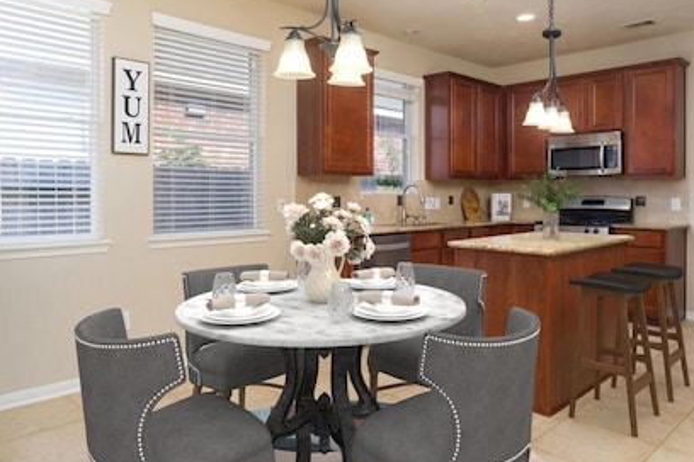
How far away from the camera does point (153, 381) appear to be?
1.49 m

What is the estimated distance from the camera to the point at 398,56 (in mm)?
5475

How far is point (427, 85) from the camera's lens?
18.8 ft

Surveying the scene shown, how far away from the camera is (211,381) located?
2321 mm

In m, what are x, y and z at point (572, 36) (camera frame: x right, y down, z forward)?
(2.21, -1.91, 5.20)

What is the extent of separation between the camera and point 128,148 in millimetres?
3673

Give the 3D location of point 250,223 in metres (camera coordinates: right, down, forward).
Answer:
(-0.76, -0.07, 4.41)

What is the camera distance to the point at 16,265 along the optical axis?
330 centimetres

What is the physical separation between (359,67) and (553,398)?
2.20 meters

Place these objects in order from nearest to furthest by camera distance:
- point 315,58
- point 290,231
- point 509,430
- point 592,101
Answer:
1. point 509,430
2. point 290,231
3. point 315,58
4. point 592,101

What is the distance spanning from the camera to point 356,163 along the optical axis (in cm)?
468

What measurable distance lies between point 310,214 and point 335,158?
2.37m

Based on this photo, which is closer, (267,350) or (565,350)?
(267,350)

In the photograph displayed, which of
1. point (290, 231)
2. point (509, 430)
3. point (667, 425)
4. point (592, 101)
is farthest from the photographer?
point (592, 101)

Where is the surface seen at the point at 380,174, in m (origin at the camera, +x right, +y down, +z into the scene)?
(0.34, -0.58, 5.51)

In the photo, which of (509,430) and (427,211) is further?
(427,211)

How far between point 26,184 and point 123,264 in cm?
74

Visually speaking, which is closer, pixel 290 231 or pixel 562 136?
pixel 290 231

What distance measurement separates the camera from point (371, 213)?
211 inches

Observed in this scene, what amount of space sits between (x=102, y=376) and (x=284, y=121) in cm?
331

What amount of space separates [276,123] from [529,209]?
348cm

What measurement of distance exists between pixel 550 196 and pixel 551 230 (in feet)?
0.76

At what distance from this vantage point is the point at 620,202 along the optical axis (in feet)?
18.0
